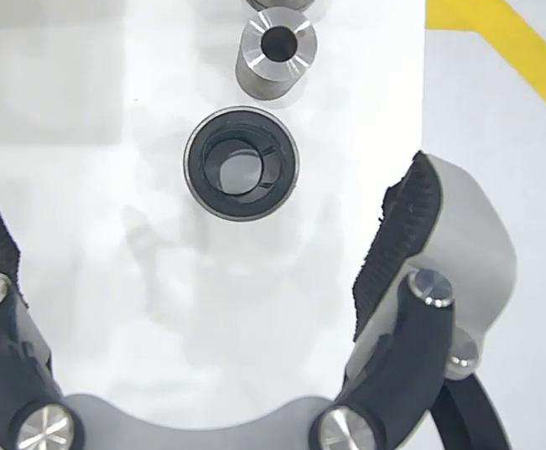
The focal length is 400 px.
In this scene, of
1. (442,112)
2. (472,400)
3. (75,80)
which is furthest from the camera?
(442,112)

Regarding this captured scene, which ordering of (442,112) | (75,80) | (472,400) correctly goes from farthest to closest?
(442,112) > (75,80) > (472,400)

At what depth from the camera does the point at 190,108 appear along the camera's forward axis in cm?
23.3

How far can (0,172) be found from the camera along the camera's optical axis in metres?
0.222

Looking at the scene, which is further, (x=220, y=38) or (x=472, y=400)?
(x=220, y=38)

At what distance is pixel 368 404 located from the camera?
7.2 centimetres

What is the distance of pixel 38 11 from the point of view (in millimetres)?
214

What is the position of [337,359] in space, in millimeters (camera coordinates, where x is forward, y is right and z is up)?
(260, 37, -80)

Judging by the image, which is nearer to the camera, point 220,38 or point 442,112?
point 220,38

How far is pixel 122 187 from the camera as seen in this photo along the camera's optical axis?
23.3 centimetres

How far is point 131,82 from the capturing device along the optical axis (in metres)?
0.226

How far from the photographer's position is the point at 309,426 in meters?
0.066

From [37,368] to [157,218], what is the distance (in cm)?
17.1

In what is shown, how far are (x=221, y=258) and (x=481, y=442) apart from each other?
0.179 meters

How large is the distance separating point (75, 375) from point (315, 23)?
0.261 meters

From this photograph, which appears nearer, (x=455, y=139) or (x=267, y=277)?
(x=267, y=277)

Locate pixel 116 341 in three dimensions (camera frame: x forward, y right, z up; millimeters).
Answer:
(242, -96, -71)

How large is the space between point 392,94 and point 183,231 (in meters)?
0.153

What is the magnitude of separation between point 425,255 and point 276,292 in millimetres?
167

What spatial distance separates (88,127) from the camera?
226mm

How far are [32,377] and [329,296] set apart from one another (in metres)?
0.202

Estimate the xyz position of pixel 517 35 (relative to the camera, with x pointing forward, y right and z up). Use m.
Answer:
(0.849, 0.522, 0.399)

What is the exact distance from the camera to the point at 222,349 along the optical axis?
251 millimetres
